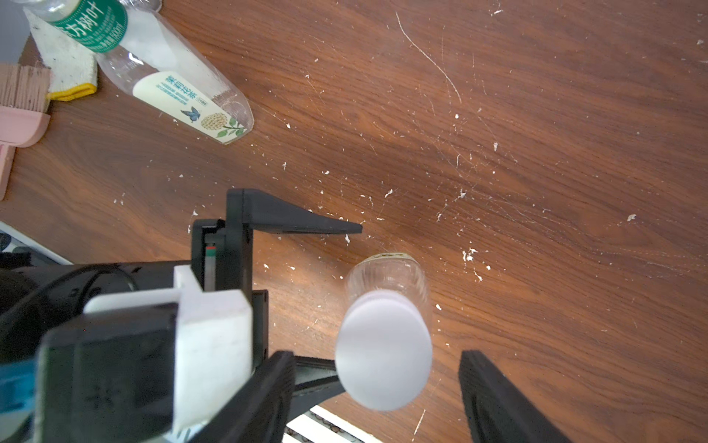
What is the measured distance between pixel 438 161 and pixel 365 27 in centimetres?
20.2

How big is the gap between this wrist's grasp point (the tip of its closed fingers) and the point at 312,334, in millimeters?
237

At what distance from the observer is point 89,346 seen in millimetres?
63

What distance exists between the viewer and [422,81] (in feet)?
1.066

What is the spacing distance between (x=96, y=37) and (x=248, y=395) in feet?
0.864

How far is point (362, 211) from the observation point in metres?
0.316

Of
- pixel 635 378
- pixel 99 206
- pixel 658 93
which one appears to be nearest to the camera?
pixel 635 378

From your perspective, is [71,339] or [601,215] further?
[601,215]

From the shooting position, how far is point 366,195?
1.042ft

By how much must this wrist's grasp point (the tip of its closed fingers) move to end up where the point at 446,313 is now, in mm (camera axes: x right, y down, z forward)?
(95, 51, 202)

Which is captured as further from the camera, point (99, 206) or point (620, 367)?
point (99, 206)

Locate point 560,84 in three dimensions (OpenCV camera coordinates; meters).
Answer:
(0.243, -0.162, 0.311)

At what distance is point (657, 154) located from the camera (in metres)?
0.294

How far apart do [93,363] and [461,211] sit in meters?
0.310

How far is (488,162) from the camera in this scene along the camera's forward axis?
0.309 metres

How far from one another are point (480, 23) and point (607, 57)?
16.1 cm

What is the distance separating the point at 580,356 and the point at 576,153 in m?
0.222

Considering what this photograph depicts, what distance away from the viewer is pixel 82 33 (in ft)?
0.577

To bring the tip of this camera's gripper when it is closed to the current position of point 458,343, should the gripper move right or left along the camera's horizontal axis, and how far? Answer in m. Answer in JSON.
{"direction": "right", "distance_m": 0.109}

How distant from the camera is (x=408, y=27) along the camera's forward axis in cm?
33.3

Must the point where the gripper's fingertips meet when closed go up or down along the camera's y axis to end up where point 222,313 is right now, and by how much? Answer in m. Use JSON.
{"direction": "up", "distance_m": 0.024}

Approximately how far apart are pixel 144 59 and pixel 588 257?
482mm

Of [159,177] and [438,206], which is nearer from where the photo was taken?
[438,206]

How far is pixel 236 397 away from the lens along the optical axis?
67mm

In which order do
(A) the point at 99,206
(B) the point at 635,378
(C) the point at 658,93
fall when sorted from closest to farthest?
(B) the point at 635,378, (C) the point at 658,93, (A) the point at 99,206

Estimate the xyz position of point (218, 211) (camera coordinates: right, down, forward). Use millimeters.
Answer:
(-198, -14, 331)

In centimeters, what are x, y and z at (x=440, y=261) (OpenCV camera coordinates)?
(9.0, 4.3, 30.3)
